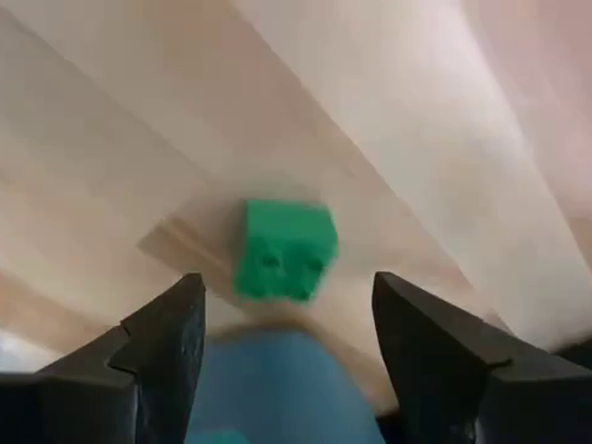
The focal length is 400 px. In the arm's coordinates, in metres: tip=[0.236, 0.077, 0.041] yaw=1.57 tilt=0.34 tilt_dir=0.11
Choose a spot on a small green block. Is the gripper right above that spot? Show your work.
Small green block: pixel (285, 250)
Where the gripper would land: (277, 229)
Offset right in the picture ~ 0.002 m
Offset up in the picture ~ -0.005 m
Picture right, in the arm's axes = (cos(yaw), sin(yaw)) = (cos(1.57), sin(1.57)) = (0.001, 1.000)
Picture up, in the arm's axes = (-sin(yaw), cos(yaw)) = (-1.000, 0.001)
Move = offset right * picture right + offset up * picture up = 0.002 * (0.001, 1.000) + (-0.005) * (-1.000, 0.001) = (0.005, 0.002) m
New position = tip + move = (0.236, 0.077) + (0.005, 0.002) = (0.241, 0.079) m
Length of the move = sqrt(0.005**2 + 0.002**2) = 0.005 m
Lined up (within 0.02 m)? 0.005 < 0.02, so yes
